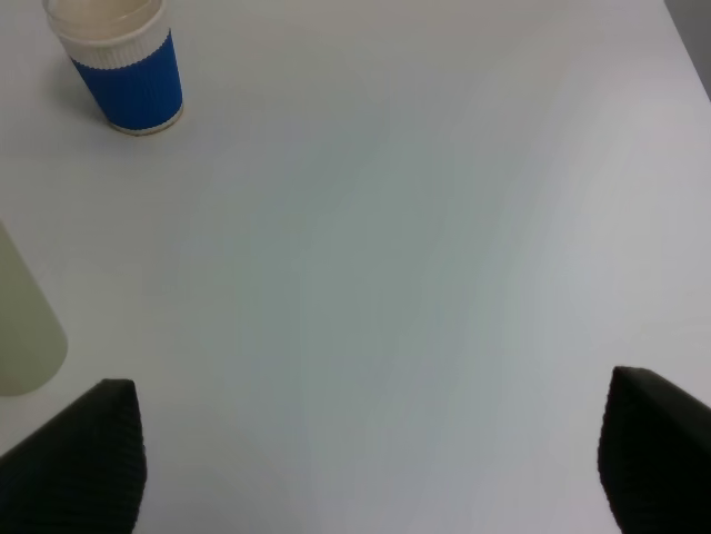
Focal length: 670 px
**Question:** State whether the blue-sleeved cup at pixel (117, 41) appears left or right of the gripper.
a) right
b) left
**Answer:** b

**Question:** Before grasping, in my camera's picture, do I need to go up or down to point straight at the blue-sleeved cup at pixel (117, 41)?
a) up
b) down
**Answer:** a

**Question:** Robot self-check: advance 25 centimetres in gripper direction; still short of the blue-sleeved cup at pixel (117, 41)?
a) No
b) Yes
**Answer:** b

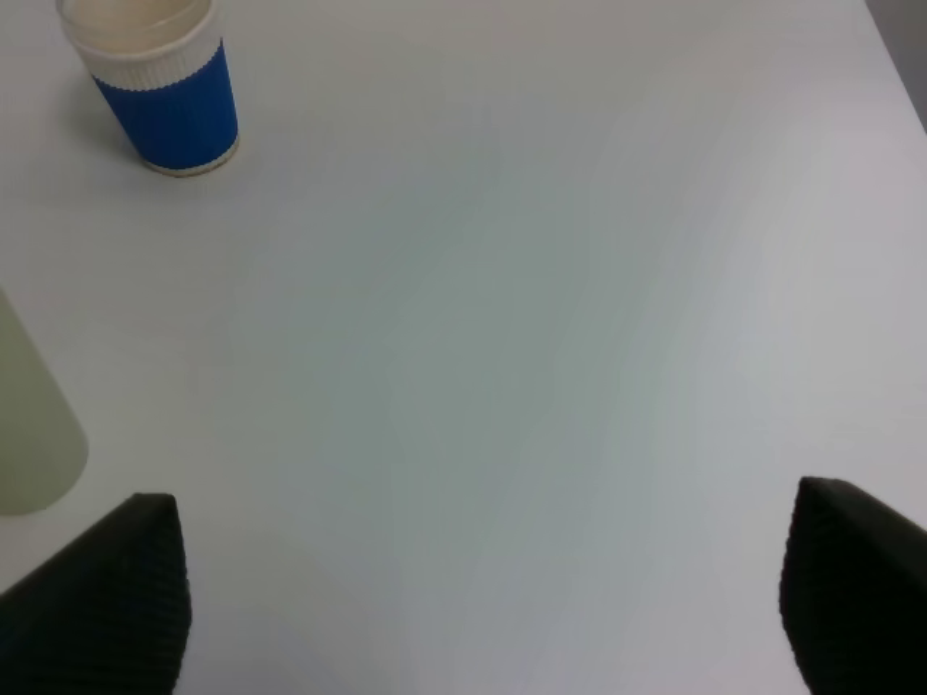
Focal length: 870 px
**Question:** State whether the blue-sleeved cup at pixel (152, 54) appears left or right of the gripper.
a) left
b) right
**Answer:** a

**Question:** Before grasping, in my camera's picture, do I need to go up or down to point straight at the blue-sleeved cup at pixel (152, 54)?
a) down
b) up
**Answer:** b

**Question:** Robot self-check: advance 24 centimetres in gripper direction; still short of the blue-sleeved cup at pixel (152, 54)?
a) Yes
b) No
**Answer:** a

